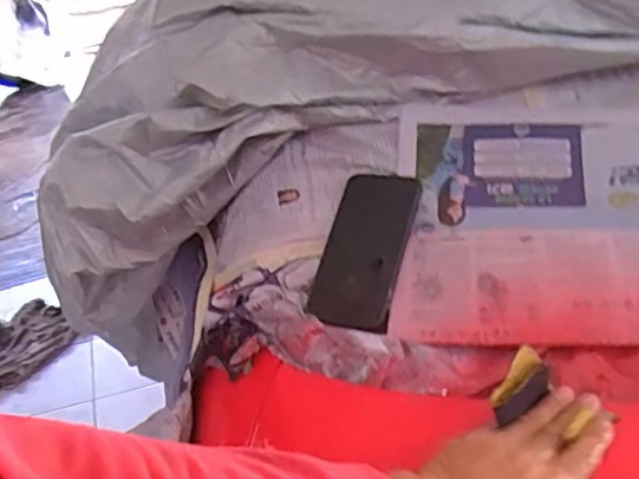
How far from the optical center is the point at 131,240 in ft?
2.549

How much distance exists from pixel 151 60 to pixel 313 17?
0.613 feet

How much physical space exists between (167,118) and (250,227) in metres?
0.147

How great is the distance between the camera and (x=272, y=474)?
40.3cm

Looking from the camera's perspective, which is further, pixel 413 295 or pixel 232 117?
pixel 232 117

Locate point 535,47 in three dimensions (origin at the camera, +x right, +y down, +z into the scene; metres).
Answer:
(0.216, -0.191, 0.685)

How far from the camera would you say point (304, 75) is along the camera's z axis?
2.335ft

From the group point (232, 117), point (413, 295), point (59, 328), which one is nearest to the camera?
point (413, 295)

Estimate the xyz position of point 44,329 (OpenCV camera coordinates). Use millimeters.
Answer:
(-910, 297, 2229)

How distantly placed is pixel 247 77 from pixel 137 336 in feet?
2.200

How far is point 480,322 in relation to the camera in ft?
1.999

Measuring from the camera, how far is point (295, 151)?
2.451 ft

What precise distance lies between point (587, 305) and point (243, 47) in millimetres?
420

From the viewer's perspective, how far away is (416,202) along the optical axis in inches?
27.15

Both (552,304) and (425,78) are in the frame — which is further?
(425,78)

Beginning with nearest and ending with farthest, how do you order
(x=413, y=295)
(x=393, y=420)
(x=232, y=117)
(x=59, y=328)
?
(x=393, y=420)
(x=413, y=295)
(x=232, y=117)
(x=59, y=328)

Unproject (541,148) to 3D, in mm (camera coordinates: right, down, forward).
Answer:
(228, -93, 702)

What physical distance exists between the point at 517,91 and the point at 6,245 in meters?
2.414

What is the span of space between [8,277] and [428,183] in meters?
2.179

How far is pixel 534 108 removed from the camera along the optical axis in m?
0.719

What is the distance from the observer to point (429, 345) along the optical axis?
60.6 cm

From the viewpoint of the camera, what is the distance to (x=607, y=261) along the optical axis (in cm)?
61.2
